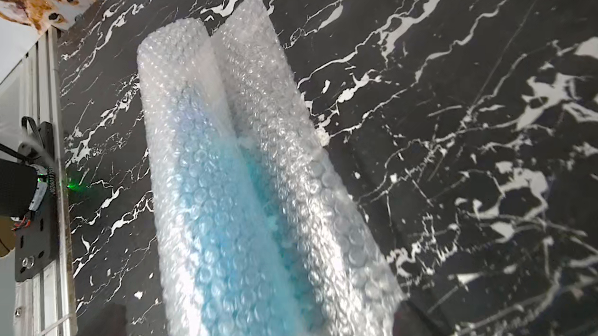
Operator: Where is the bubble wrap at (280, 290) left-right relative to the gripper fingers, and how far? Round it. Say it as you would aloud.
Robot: right by one centimetre
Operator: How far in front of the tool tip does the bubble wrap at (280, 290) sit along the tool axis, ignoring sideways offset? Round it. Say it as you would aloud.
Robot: eight centimetres
